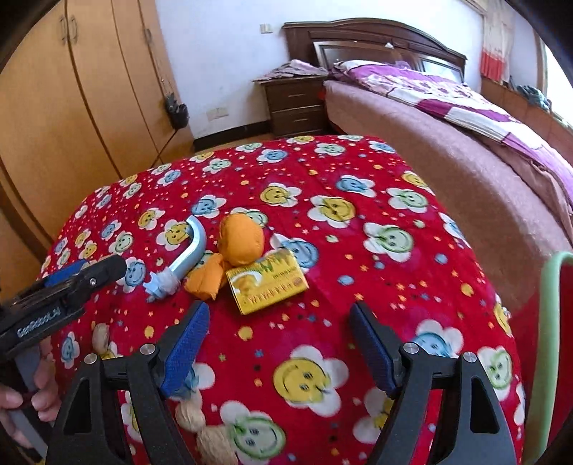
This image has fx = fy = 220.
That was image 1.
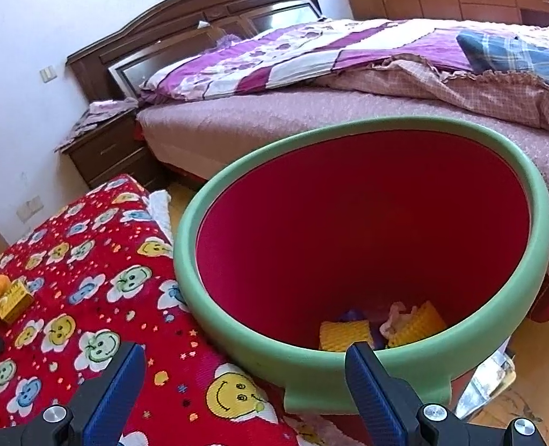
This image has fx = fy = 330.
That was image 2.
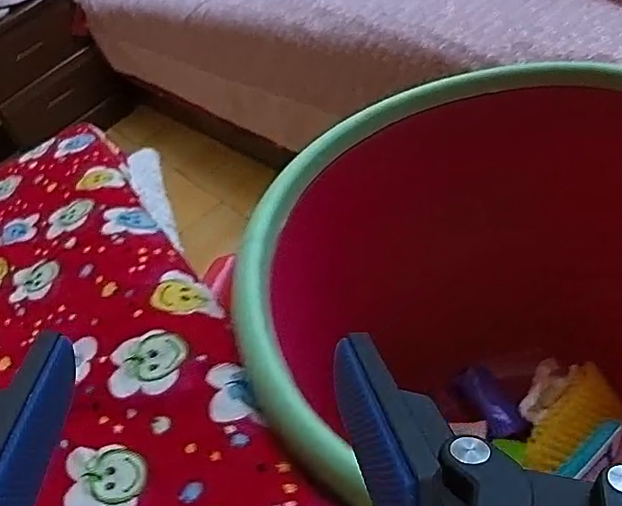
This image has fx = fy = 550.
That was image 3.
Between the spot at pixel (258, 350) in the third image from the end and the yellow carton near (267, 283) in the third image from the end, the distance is 3.9 cm.
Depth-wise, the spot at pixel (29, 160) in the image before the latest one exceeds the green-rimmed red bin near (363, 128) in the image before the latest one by 126.7 cm.
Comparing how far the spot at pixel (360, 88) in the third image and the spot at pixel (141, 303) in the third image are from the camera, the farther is the spot at pixel (360, 88) in the third image.
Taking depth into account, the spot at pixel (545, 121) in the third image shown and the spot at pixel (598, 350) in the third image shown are 16.8 cm apart.
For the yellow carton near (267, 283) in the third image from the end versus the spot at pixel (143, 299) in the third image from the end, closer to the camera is the yellow carton near (267, 283) in the third image from the end.
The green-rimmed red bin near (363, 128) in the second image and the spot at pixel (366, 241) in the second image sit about 12.1 cm from each other.
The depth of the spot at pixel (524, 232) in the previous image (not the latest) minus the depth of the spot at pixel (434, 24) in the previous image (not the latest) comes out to -125.3 cm.
